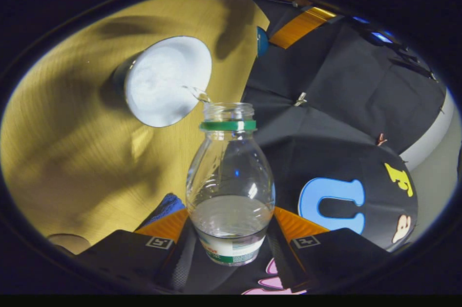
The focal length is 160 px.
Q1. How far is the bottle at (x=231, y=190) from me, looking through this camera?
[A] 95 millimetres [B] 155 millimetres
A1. [A]

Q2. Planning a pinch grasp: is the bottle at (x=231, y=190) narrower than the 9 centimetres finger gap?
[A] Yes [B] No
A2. [A]

